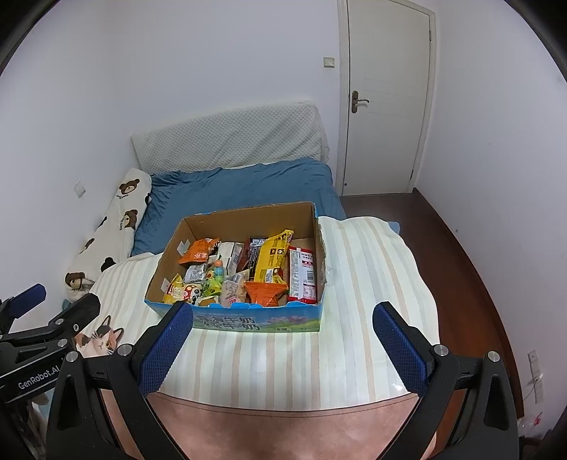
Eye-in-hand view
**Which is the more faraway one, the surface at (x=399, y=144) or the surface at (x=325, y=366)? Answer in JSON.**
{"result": "surface at (x=399, y=144)"}

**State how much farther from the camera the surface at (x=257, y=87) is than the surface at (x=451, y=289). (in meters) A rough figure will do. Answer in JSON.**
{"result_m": 0.3}

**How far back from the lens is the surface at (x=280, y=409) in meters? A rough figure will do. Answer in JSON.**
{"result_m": 0.3}

